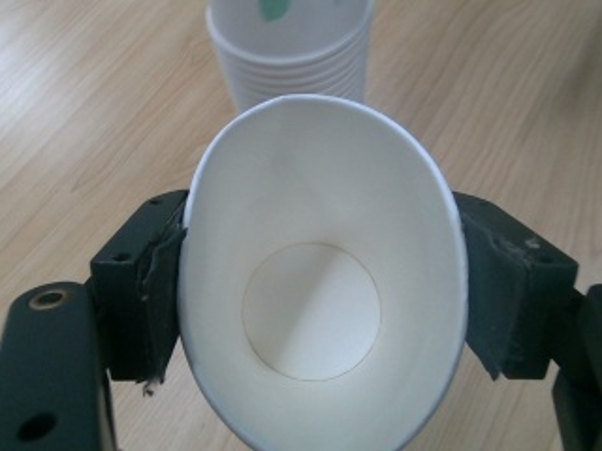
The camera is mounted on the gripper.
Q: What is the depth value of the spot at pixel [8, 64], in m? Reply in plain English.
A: The spot at pixel [8, 64] is at a depth of 0.318m.
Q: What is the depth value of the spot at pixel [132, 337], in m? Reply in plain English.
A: The spot at pixel [132, 337] is at a depth of 0.072m.
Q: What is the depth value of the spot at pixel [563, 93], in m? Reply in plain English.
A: The spot at pixel [563, 93] is at a depth of 0.262m.
